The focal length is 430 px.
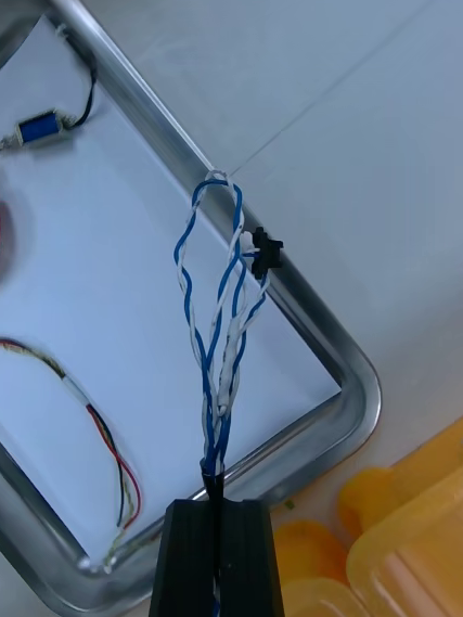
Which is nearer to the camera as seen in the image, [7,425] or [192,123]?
[192,123]

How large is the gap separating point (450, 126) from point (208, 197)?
0.153m

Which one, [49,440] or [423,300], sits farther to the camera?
[49,440]

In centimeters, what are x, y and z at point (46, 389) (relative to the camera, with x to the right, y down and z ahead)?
(-12.7, 5.6, 29.0)

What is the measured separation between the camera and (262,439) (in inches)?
11.07

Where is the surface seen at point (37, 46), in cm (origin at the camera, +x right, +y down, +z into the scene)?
(-12.4, -16.8, 26.6)

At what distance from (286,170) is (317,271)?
0.217 ft

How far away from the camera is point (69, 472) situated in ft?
0.966

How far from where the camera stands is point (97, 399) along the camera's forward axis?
288mm

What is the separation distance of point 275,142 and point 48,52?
0.157 metres

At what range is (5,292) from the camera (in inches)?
11.22

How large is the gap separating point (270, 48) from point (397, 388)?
8.96 inches

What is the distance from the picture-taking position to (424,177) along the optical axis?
0.865 ft

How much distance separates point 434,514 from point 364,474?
0.216 feet

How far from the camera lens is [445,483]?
21.3 cm

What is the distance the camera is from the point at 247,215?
26.4 centimetres

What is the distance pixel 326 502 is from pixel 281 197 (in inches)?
7.91

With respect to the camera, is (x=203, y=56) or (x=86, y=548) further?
(x=86, y=548)

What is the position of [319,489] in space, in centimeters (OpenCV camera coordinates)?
(5.8, 11.9, 28.4)

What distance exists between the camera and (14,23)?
0.849 feet

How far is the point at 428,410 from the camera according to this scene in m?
0.276
